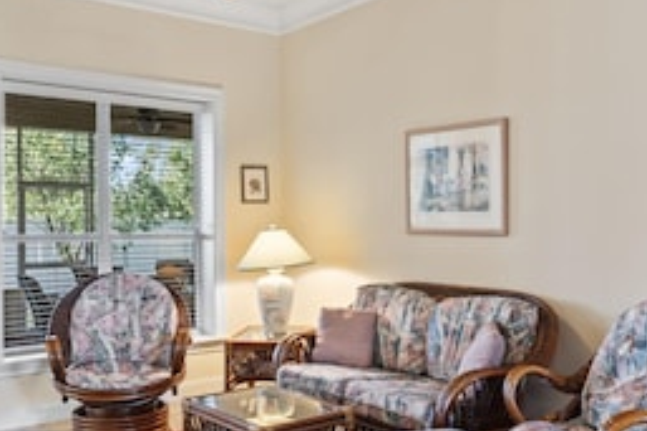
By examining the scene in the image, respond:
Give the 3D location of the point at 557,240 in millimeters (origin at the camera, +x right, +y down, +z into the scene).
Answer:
(1272, 139, 3892)

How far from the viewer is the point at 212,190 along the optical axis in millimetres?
5748

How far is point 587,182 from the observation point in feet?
12.3

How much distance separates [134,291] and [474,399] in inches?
97.8

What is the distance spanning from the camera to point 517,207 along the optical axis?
13.5ft

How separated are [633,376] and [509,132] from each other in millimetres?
1652

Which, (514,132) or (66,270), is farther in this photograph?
(66,270)

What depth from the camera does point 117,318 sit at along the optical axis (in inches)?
189

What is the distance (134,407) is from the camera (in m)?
4.38

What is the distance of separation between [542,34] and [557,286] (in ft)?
4.54

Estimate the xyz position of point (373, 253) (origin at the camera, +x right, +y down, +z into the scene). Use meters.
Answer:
(0.36, 0.27, 5.12)

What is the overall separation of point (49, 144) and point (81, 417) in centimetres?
190

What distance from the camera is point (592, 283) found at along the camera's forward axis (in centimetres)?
371

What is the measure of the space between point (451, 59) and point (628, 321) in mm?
2083

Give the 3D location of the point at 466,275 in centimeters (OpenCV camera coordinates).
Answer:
(89, 37, 443)

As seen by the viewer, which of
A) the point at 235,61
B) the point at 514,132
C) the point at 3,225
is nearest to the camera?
the point at 514,132

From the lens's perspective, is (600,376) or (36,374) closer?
(600,376)

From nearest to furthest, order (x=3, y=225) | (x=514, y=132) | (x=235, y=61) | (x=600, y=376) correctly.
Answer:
(x=600, y=376)
(x=514, y=132)
(x=3, y=225)
(x=235, y=61)

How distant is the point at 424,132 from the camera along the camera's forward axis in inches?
186

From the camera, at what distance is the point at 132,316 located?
4847mm

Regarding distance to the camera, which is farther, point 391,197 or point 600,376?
point 391,197

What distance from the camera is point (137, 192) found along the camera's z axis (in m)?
5.50

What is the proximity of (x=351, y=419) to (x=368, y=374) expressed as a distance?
74cm
